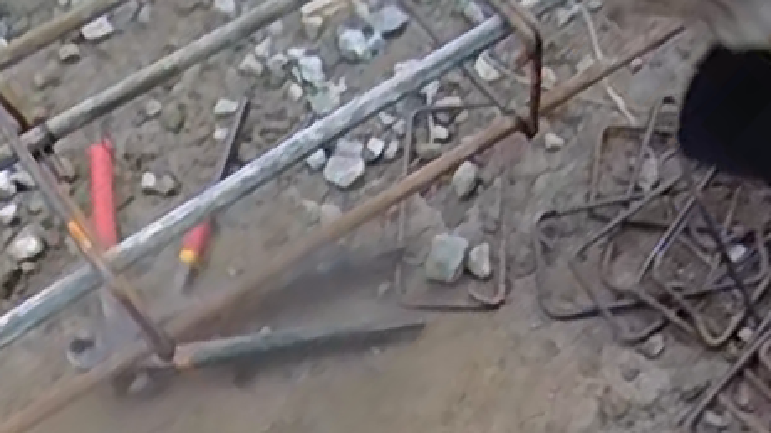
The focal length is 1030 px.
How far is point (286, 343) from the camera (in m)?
0.648
